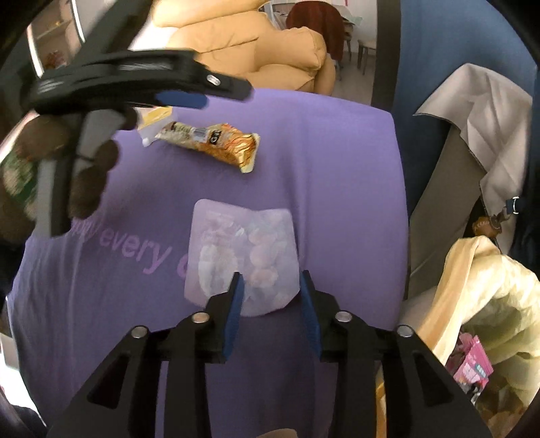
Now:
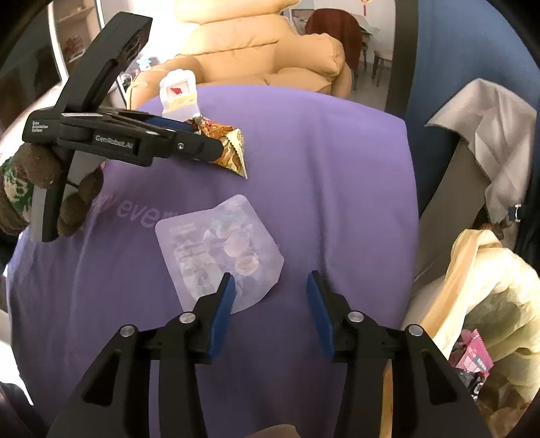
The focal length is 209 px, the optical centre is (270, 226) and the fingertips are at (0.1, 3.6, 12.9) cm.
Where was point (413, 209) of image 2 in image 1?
[402, 209]
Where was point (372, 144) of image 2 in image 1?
[357, 146]
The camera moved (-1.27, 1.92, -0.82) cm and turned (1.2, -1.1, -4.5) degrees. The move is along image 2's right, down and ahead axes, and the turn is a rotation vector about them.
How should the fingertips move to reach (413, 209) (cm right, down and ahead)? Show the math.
In image 1: (402, 209)
Lens distortion: too large to triangulate
Depth ≈ 15.2 cm
Right of the camera ≈ 12.6 cm
Down from the camera ≈ -1.5 cm
From the fingertips = (right, down, depth) − fingertips = (12.6, -1.5, 15.2) − (0.1, 3.6, 12.9) = (12.5, -5.1, 2.3) cm
Between the fingers? no
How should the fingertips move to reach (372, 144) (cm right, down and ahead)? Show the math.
In image 1: (357, 146)
Lens distortion: too large to triangulate
Depth ≈ 20.5 cm
Right of the camera ≈ 11.7 cm
Down from the camera ≈ -9.4 cm
From the fingertips = (right, down, depth) − fingertips = (11.7, -9.4, 20.5) − (0.1, 3.6, 12.9) = (11.6, -13.0, 7.6) cm
Between the fingers? no
